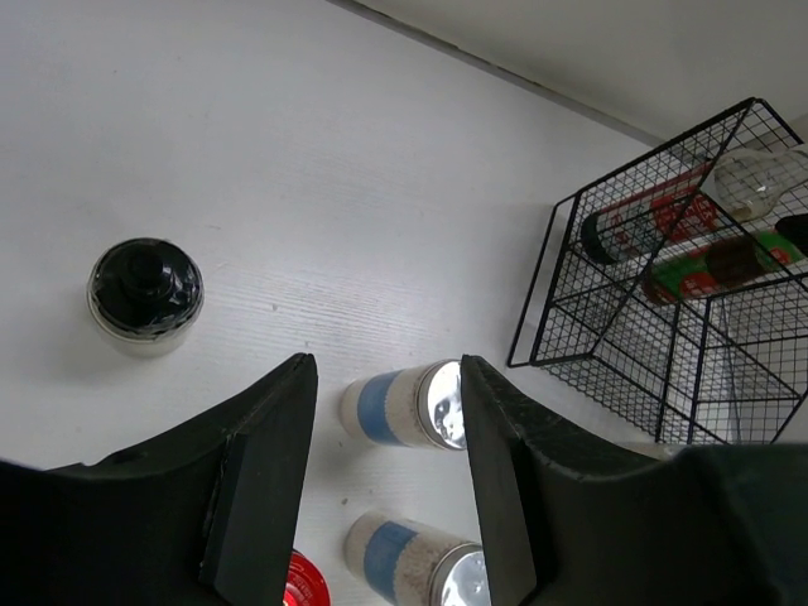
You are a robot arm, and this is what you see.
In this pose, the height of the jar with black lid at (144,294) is 0.120 m.
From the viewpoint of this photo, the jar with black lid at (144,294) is 0.268 m away.
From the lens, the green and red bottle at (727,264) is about 0.490 m away.
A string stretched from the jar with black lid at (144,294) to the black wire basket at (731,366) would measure 0.744 m.
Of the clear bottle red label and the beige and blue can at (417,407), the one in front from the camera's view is the beige and blue can.
